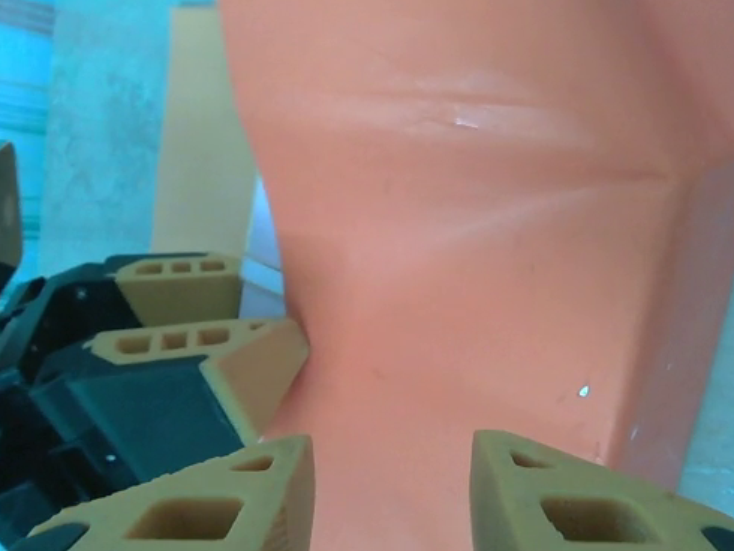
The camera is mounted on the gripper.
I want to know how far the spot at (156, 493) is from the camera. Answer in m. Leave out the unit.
0.074
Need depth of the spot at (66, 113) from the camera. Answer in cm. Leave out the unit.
56.9
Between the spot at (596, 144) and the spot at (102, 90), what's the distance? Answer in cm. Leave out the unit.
47.8
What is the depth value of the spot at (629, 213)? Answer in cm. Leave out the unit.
14.1
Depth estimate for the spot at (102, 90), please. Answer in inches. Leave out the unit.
19.9
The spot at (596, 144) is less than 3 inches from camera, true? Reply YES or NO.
NO
